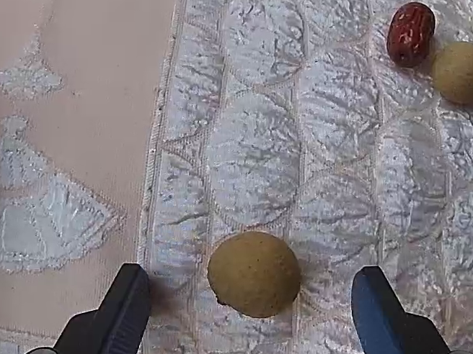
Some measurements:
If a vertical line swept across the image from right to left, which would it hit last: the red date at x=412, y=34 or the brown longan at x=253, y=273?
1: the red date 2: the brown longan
2
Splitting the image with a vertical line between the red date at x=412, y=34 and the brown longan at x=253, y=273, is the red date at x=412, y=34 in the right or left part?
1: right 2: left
1
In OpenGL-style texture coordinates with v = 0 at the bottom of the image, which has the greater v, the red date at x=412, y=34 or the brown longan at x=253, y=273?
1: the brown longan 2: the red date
2
